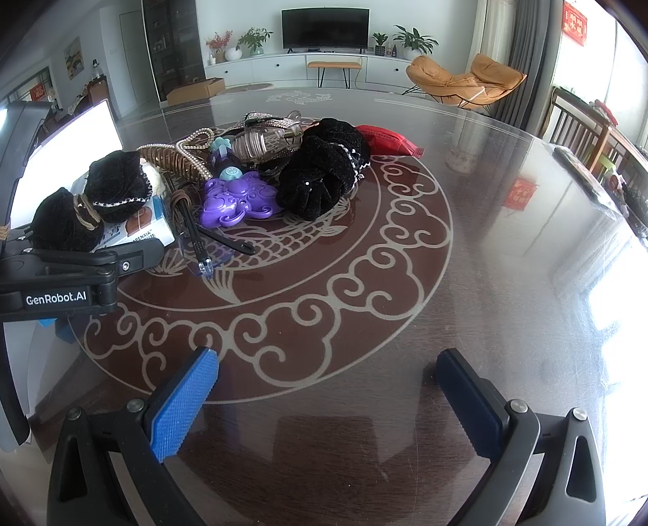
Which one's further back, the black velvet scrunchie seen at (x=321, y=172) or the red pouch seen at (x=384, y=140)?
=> red pouch
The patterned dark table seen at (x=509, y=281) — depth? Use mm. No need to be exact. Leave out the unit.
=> 141
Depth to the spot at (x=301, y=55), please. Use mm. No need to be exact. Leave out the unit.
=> 2164
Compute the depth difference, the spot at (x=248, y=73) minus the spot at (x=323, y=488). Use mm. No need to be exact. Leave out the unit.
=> 2269
